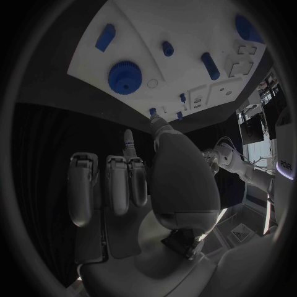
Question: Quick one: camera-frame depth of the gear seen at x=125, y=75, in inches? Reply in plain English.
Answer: From the lens, the gear seen at x=125, y=75 is about 4.4 in away.

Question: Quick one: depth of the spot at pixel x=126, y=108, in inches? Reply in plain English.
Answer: From the lens, the spot at pixel x=126, y=108 is about 9.2 in away.

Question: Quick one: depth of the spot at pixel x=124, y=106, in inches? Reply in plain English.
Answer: From the lens, the spot at pixel x=124, y=106 is about 8.7 in away.

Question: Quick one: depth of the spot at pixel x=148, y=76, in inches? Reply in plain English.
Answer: From the lens, the spot at pixel x=148, y=76 is about 5.4 in away.

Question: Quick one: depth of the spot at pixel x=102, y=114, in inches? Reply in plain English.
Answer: From the lens, the spot at pixel x=102, y=114 is about 8.9 in away.

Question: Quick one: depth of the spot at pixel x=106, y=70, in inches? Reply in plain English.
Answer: From the lens, the spot at pixel x=106, y=70 is about 4.1 in away.

